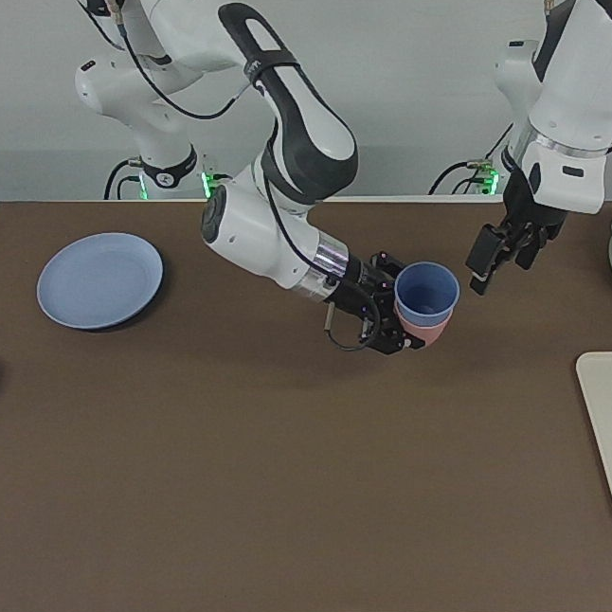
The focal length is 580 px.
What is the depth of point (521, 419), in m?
0.96
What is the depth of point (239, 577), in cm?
80.9
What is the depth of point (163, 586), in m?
0.80
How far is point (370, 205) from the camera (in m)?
1.25
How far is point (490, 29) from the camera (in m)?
1.60
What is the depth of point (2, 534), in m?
0.84
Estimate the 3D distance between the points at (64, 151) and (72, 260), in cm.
92.5
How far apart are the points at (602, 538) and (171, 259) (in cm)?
89.0
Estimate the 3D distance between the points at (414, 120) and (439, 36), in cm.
28.0
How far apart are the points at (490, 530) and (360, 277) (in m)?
0.42
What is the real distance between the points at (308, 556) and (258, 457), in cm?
17.1
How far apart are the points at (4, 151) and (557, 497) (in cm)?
189.1
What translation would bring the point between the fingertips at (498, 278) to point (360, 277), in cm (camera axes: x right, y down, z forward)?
-17.7, -0.2, 1.4
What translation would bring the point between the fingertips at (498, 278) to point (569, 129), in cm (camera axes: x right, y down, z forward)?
2.1, -13.1, -18.8
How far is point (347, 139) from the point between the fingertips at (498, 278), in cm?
25.8
